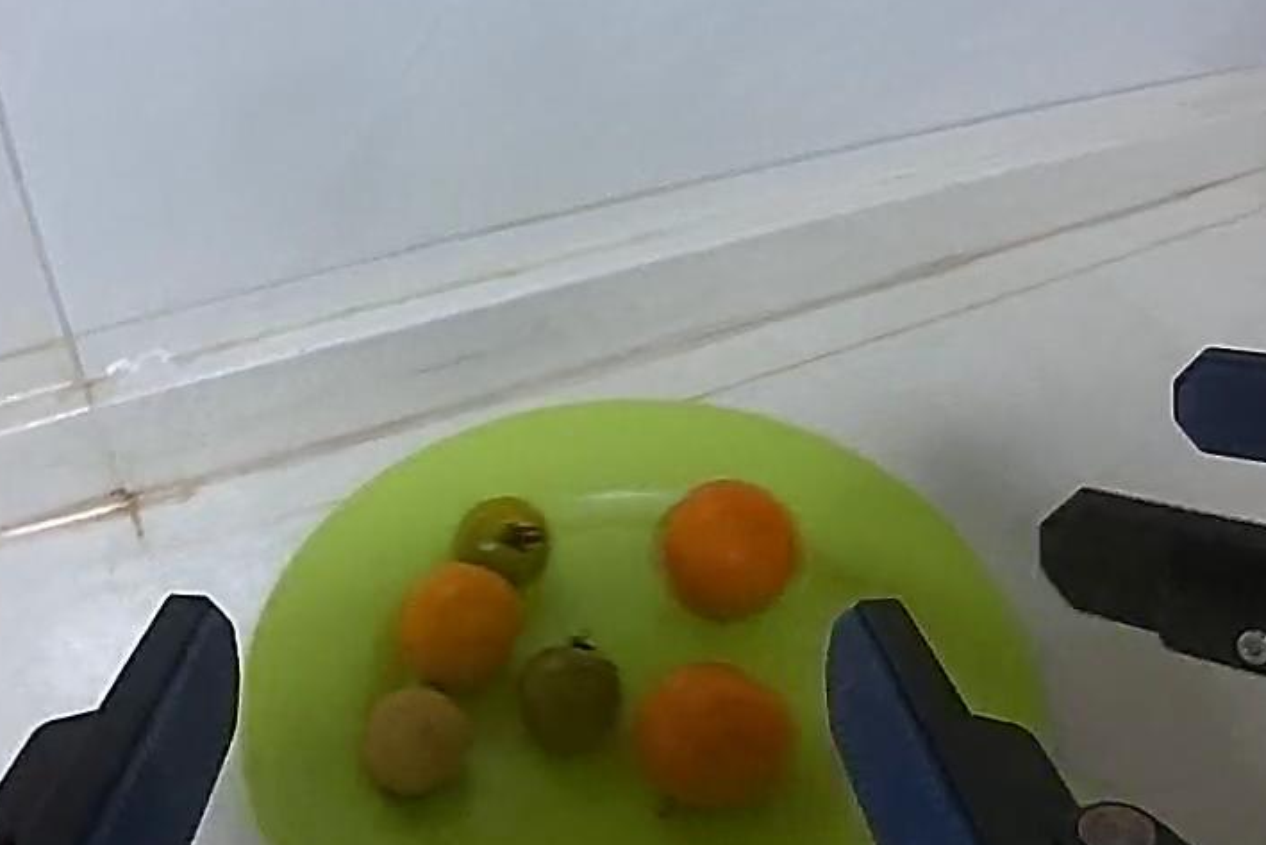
breadth of the orange fruit at (727, 536):
0.04 meters
